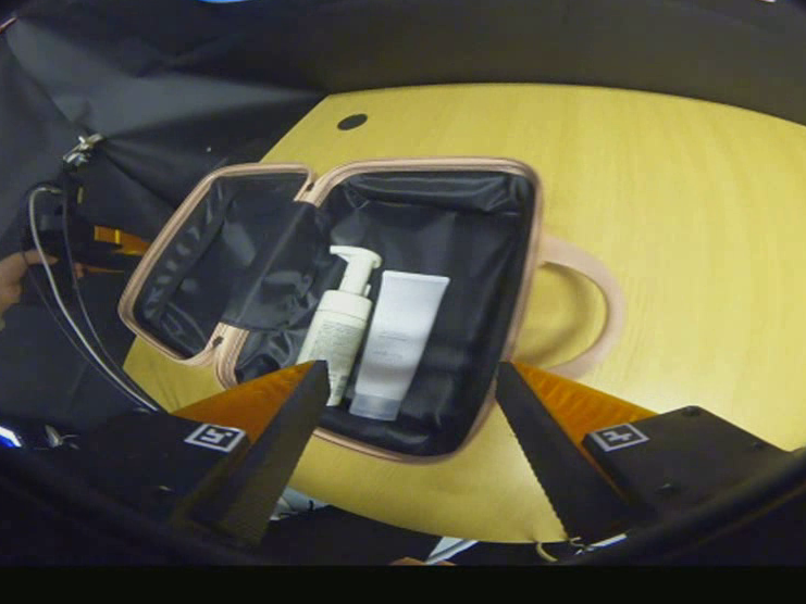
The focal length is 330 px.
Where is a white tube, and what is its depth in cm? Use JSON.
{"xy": [396, 342], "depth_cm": 27.8}
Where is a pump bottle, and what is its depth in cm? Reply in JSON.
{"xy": [341, 326], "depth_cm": 27.8}
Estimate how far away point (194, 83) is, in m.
0.403
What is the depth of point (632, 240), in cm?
26.2
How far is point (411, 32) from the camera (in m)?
0.367
